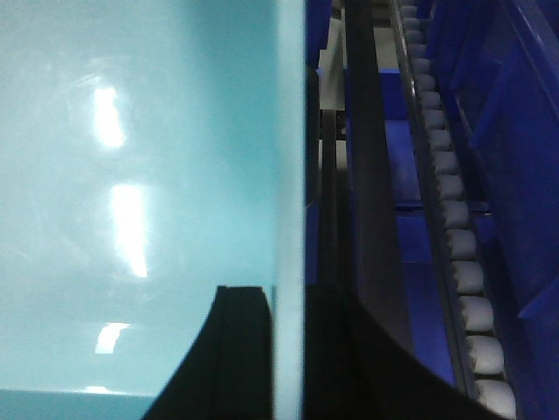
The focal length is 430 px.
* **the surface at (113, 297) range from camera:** 187 mm
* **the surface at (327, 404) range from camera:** 69 mm
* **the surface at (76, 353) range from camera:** 191 mm
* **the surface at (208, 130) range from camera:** 178 mm
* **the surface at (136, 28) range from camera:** 168 mm
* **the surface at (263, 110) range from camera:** 179 mm
